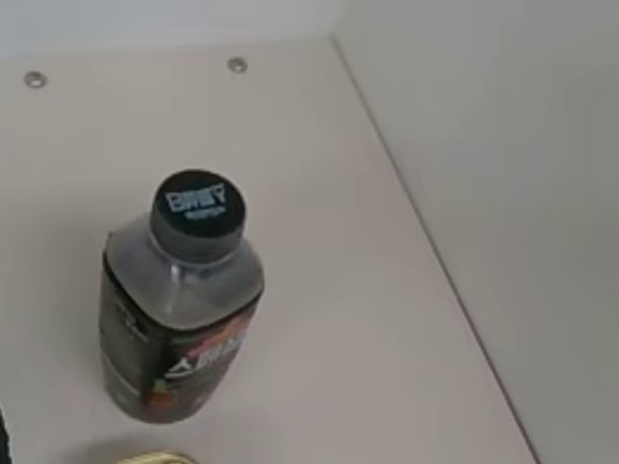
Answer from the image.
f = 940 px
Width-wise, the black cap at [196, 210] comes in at 1.5 inches.
